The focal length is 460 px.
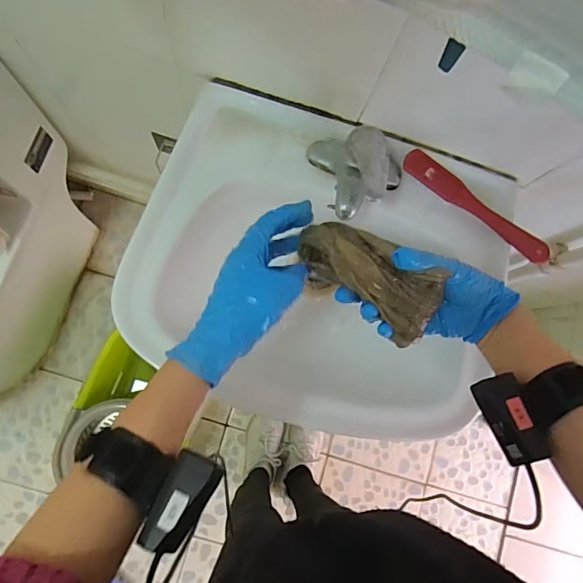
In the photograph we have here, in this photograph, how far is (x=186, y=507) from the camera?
321 millimetres

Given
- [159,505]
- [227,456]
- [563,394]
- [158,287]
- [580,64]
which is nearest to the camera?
[580,64]

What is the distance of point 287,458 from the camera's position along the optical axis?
120.7 centimetres

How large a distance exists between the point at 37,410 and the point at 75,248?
43.7 centimetres

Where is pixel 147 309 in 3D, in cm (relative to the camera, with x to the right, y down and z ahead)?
(-17.6, 2.2, 56.7)

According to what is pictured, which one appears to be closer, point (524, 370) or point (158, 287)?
point (524, 370)

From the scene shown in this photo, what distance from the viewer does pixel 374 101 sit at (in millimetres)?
578

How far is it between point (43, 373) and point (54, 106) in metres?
0.69

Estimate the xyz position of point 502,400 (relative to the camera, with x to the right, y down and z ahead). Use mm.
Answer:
(167, 86, 368)

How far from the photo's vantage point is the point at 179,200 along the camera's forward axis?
1.925 ft

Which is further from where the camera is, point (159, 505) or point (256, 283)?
point (256, 283)

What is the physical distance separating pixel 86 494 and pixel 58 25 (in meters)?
0.84

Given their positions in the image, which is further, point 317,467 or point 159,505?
point 317,467

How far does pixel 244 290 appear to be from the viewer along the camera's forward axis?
14.86 inches

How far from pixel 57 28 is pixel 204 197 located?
1.685 ft

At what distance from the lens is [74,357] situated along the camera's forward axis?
122.6 centimetres

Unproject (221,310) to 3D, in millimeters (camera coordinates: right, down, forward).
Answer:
(-56, 15, 371)

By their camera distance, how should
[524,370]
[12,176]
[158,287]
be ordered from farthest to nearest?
1. [12,176]
2. [158,287]
3. [524,370]

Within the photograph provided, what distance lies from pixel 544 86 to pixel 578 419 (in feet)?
0.81

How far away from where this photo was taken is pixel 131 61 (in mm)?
918

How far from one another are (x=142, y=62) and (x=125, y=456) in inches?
33.39

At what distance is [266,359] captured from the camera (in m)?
0.58

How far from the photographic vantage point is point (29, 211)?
913mm
